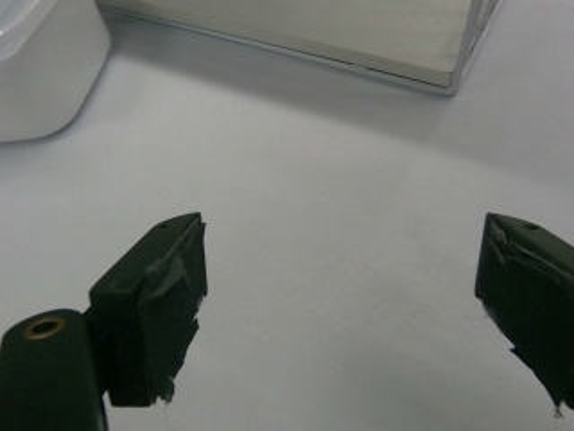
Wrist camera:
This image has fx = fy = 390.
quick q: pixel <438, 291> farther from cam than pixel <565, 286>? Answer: Yes.
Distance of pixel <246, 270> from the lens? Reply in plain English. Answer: 17.9 centimetres or so.
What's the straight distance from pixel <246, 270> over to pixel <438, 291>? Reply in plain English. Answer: roughly 8.4 centimetres
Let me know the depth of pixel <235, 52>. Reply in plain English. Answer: I'd say 27.4 centimetres.
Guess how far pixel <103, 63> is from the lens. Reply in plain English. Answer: Somewhere near 28.6 centimetres.
